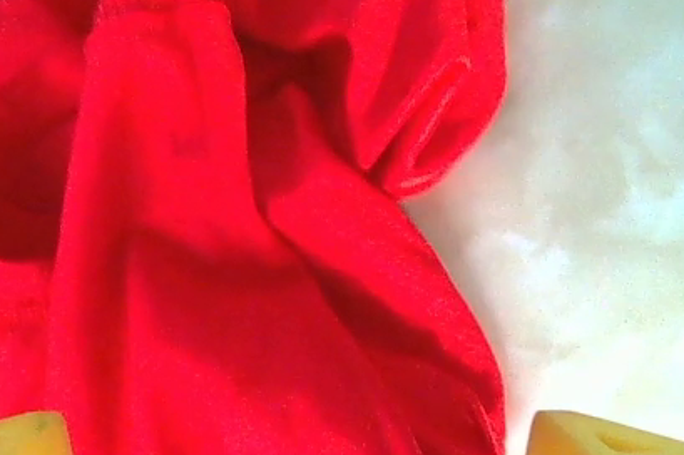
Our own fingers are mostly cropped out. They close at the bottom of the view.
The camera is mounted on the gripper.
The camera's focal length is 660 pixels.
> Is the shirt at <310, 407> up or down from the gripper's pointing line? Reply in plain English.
For pointing at the shirt at <310, 407>, the required vertical shift in the gripper's frame is down.
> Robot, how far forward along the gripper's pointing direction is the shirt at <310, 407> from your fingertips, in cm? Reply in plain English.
The shirt at <310, 407> lies ahead of the gripper tips, along the gripper axis, by 4.3 cm.
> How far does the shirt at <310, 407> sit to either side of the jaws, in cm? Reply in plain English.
Seen from the wrist camera, the shirt at <310, 407> is offset from the fingertips by 0.3 cm right.
